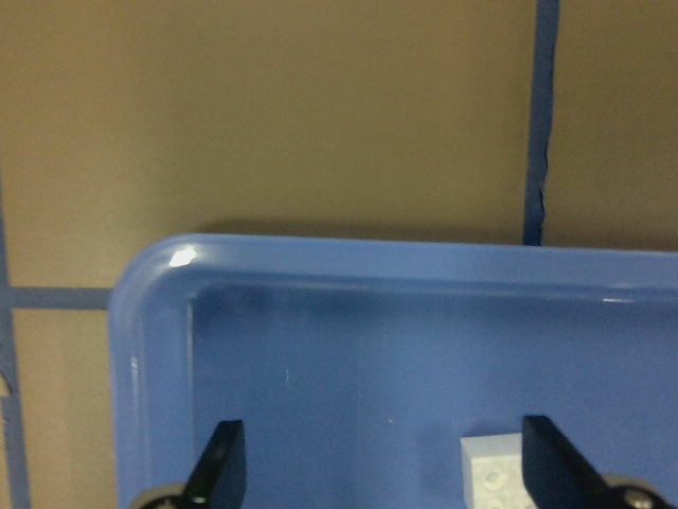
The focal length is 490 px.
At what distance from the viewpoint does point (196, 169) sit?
0.215m

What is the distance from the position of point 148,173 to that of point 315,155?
0.073m

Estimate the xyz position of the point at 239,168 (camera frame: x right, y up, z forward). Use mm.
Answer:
(-45, 39, 215)

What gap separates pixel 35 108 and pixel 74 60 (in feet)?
0.088

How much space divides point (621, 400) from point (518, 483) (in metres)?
0.065

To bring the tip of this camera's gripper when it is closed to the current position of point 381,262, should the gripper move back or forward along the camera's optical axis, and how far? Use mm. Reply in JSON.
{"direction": "forward", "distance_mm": 30}

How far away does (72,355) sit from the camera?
226mm

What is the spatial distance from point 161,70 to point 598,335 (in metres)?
0.226

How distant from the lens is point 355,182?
0.708 feet

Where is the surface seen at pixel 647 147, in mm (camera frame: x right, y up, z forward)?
(134, 48, 215)

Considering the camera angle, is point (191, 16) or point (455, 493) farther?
point (455, 493)

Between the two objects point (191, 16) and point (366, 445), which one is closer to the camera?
point (191, 16)

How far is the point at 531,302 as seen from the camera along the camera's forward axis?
0.728ft

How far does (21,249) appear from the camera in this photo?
0.219 meters

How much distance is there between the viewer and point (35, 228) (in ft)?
0.714

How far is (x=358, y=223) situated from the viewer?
0.716ft

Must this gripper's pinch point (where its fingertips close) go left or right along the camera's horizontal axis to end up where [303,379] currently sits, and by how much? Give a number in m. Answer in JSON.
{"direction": "left", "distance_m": 0.030}

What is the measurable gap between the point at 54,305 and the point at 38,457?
0.075 meters

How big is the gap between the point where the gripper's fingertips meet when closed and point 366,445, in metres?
0.077

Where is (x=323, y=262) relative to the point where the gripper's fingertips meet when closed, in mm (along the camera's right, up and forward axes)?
(-19, 55, 29)

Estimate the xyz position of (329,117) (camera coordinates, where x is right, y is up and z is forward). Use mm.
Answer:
(-5, 60, 212)

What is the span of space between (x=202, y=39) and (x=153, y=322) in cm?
12.0

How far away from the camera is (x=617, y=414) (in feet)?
0.753

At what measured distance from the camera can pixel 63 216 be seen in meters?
0.217
